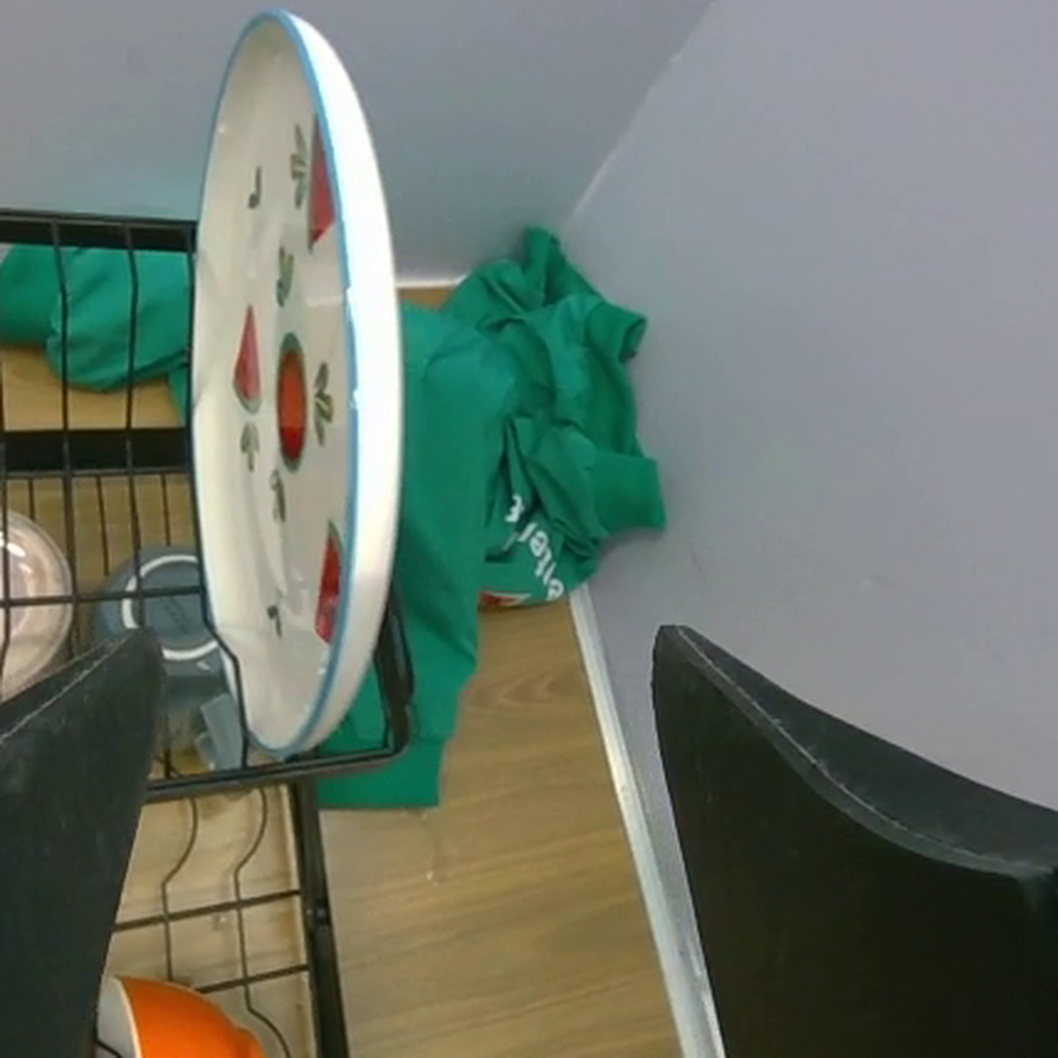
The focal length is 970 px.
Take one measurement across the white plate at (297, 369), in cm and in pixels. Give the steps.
True span: about 17.6 cm
Edge pixels: (296, 18), (296, 752)
Span in pixels = 752 - 18 = 734 px
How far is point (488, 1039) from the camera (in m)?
0.52
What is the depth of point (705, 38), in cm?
52.7
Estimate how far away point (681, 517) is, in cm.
58.6
